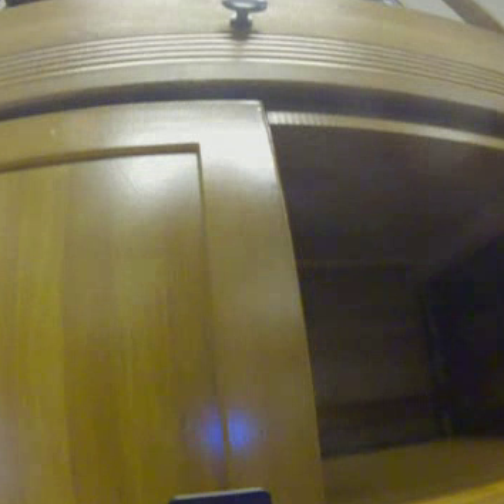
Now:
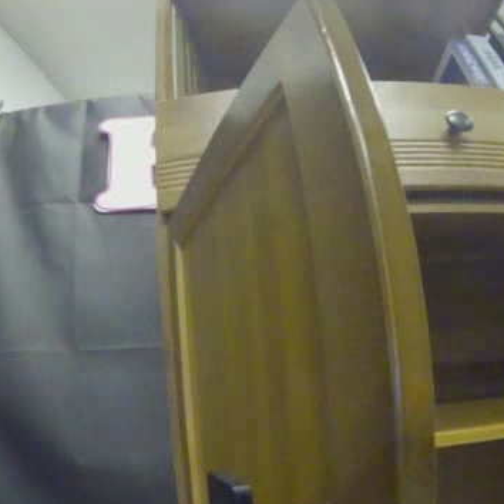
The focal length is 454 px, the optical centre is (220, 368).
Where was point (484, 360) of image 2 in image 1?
[339, 402]
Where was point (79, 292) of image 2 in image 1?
out of view
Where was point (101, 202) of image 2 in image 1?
out of view
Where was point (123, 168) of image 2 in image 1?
out of view
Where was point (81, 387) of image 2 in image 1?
out of view
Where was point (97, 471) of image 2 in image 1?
out of view
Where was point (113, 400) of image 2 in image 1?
out of view
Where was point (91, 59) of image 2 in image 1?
out of view
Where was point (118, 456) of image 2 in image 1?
out of view
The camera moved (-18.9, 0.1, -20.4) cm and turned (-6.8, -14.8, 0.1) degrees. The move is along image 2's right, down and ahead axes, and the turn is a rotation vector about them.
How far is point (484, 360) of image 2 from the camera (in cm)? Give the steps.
Match in image 1: (339, 402)
Lens distortion: too large to triangulate
Estimated depth ≈ 71.7 cm
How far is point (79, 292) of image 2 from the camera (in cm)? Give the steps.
Match in image 1: out of view, so can't triangulate
Estimated depth ≈ 112.6 cm
